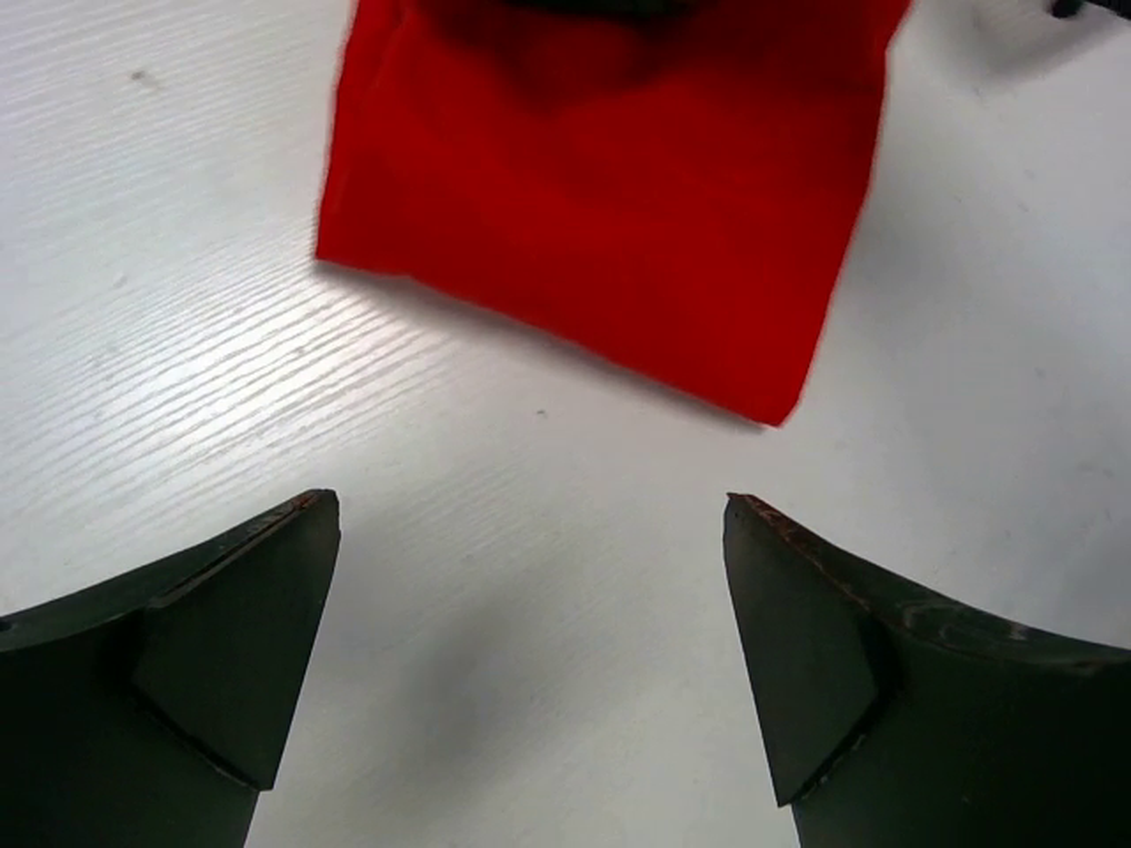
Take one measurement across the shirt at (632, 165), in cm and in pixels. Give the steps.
Actual span ≈ 22.1 cm
Edge pixels: (337, 99), (857, 217)
Span in the image = √((857 - 337)² + (217 - 99)²) = 533 px
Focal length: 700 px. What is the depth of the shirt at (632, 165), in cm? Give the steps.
Distance = focal length × actual span / span in the image = 700 × 22.1 / 533 = 29.0 cm
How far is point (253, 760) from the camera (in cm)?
11.1
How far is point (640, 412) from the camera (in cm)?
32.1
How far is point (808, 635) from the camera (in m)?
0.10
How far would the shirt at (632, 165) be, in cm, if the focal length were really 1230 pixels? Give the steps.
Distance = focal length × actual span / span in the image = 1230 × 22.1 / 533 = 51.0 cm
